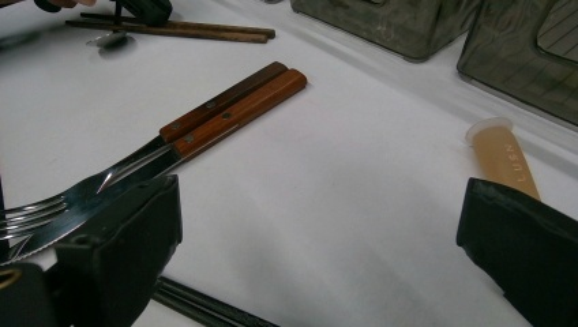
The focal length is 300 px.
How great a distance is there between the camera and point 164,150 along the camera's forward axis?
0.588 feet

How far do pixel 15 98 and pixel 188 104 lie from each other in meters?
0.170

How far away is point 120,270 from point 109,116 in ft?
0.647

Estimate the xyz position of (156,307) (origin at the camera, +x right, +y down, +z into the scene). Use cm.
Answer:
(-5.8, 6.3, 12.8)

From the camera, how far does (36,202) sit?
17.6cm

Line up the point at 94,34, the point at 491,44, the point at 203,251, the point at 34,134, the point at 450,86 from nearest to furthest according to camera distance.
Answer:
the point at 203,251 → the point at 491,44 → the point at 450,86 → the point at 34,134 → the point at 94,34

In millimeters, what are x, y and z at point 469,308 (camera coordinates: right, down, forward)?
(69, 55, 111)

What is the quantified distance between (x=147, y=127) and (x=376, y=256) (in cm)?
17.0

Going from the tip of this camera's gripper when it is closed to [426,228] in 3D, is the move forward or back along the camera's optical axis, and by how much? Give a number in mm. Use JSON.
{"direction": "forward", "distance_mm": 21}

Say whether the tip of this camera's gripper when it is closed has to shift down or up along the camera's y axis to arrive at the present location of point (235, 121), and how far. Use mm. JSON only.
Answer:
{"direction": "up", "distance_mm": 32}

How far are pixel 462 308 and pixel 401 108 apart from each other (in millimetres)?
114

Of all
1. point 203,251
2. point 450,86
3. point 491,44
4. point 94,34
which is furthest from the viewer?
point 94,34

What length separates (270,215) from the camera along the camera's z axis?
0.149m

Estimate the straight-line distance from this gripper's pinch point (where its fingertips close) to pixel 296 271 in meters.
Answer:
0.045

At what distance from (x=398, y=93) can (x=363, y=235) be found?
0.102m

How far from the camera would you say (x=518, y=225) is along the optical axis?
0.213ft

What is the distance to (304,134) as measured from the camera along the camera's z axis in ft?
0.593

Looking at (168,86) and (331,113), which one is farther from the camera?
(168,86)

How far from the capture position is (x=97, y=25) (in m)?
0.327

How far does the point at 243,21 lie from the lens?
287 mm

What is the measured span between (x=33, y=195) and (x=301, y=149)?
0.545 ft

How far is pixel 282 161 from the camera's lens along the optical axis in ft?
0.556

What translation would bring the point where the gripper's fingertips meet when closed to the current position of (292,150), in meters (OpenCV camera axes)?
(-0.007, -0.014, 0.061)

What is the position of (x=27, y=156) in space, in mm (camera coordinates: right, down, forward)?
(-182, -5, 206)

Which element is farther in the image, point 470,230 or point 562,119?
point 562,119

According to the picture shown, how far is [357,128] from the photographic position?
0.581 feet

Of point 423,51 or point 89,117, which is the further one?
point 89,117
